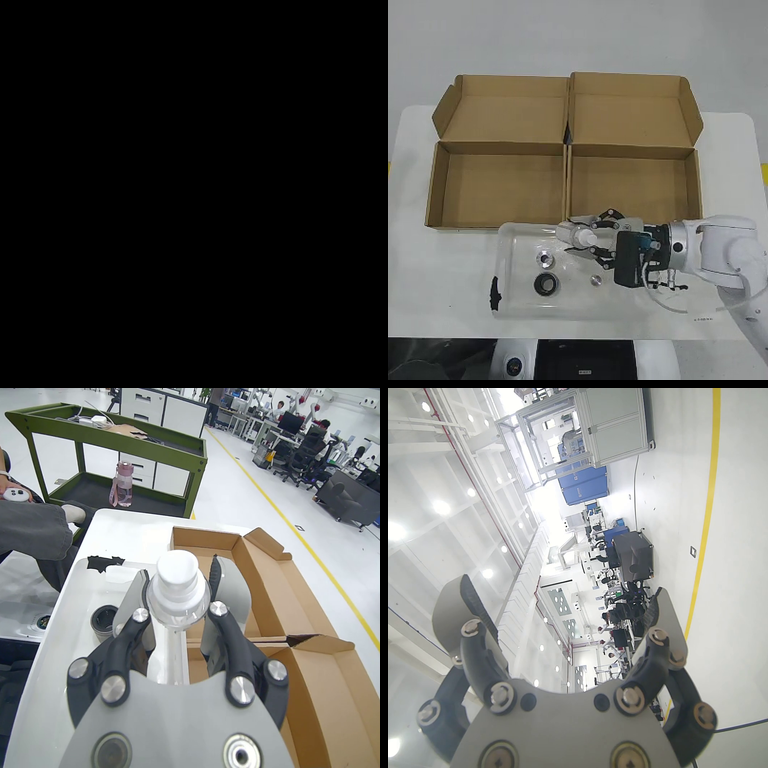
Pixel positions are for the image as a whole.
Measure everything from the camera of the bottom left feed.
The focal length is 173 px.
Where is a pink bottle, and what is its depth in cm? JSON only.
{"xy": [124, 484], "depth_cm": 86.0}
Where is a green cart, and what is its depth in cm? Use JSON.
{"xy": [105, 435], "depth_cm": 55.8}
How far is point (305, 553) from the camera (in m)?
1.878
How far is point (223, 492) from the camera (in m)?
2.449
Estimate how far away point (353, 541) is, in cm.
255.6
